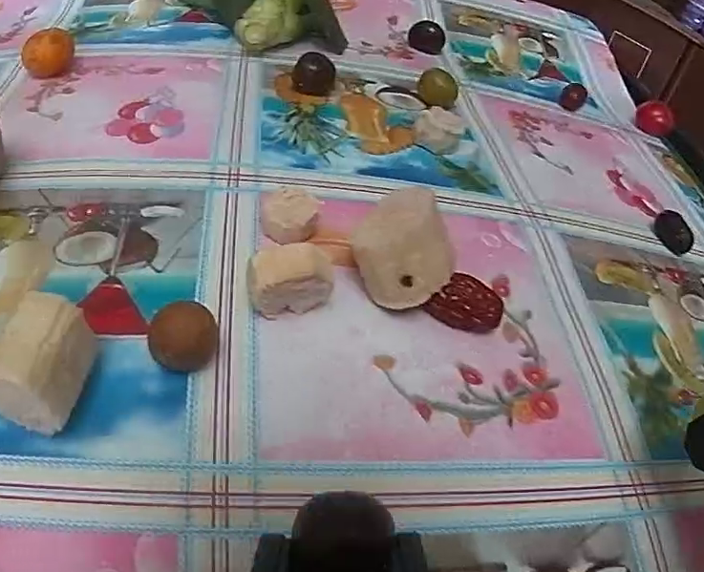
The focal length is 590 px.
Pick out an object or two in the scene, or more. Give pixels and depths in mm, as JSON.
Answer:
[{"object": "red date", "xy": [465, 307], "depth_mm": 209}, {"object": "small brown round fruit", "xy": [183, 335], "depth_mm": 169}, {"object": "table", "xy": [441, 412], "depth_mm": 190}, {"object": "dark plum", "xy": [343, 550], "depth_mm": 101}]

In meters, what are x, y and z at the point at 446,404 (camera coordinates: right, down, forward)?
(0.032, 0.039, 0.193)

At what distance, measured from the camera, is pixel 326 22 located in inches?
14.40

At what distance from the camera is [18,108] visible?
0.911 feet

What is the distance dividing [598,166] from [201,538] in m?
0.329

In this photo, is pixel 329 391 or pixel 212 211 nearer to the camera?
pixel 329 391

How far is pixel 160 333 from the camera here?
0.168 metres

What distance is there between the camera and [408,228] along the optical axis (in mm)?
198

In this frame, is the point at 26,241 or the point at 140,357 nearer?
the point at 140,357

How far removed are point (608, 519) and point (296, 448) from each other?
108 mm

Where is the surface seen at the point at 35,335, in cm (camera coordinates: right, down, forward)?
(-8.6, 1.0, 14.3)

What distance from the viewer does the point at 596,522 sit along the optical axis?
17.1 cm

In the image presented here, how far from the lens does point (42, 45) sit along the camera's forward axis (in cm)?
29.1

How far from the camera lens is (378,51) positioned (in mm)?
408

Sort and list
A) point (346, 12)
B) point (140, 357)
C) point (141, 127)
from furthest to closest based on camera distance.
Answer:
1. point (346, 12)
2. point (141, 127)
3. point (140, 357)

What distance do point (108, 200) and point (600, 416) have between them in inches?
8.45

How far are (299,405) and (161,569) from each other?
2.65 inches

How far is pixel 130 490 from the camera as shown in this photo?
5.83 inches
